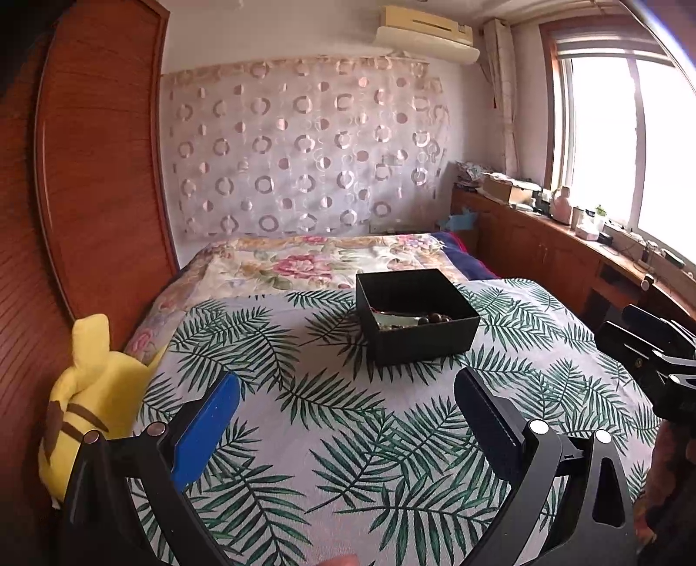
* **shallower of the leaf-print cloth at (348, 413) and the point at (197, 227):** leaf-print cloth at (348, 413)
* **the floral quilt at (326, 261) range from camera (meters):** 1.257
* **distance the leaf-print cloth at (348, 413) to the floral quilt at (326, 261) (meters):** 1.055
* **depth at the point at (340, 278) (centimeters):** 107.7
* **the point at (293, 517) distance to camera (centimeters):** 15.2
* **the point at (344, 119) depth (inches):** 67.4
